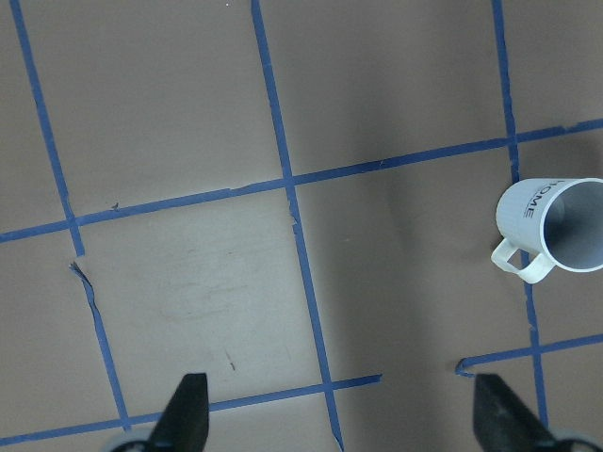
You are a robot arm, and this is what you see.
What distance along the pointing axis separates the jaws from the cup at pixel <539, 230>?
Only counting the approach direction, the cup at pixel <539, 230> is forward of the fingertip plane by 0.225 m.
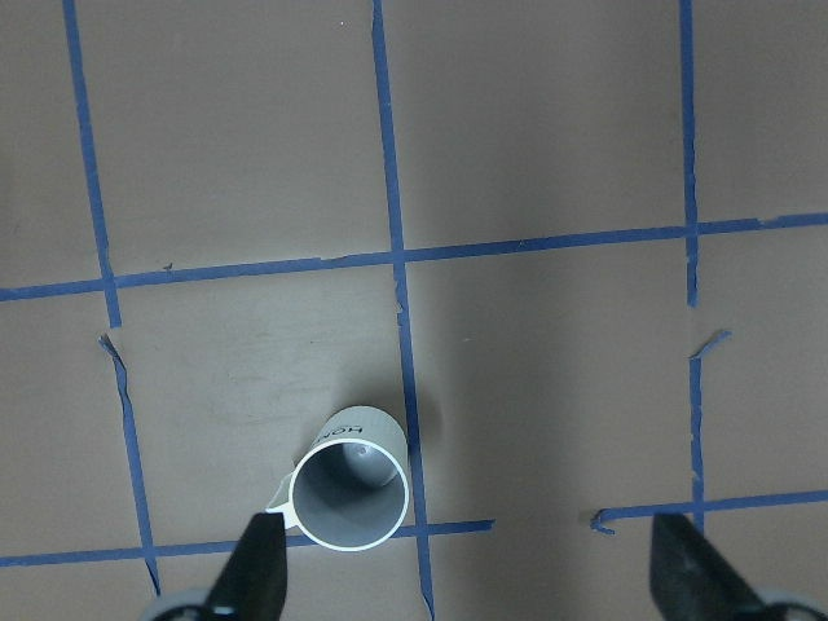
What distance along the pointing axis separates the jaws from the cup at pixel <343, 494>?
Only counting the approach direction, the cup at pixel <343, 494> is forward of the fingertip plane by 0.325 m.
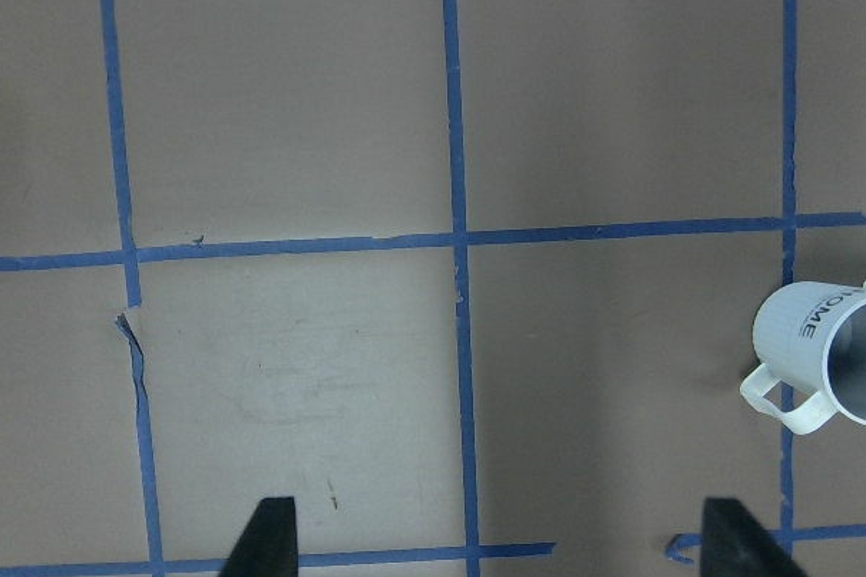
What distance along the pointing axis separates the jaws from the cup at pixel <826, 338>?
Only counting the approach direction, the cup at pixel <826, 338> is forward of the fingertip plane by 0.239 m.
